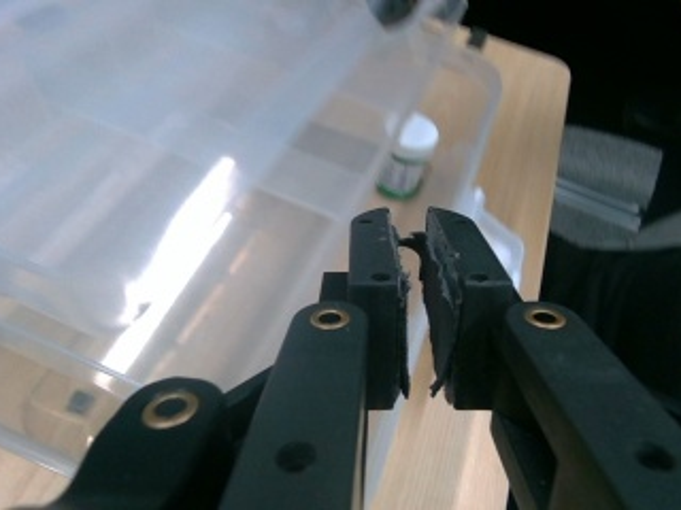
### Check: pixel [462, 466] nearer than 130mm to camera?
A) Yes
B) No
B

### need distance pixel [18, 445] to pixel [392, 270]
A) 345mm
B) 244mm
B

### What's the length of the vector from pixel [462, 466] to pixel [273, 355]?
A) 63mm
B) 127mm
B

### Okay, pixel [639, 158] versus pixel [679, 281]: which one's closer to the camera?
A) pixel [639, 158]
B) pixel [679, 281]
B

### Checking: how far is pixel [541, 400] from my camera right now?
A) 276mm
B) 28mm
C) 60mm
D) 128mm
C

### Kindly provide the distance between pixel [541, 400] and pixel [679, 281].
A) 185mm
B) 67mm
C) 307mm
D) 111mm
C

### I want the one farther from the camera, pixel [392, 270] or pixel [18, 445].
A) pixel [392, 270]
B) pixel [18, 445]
B

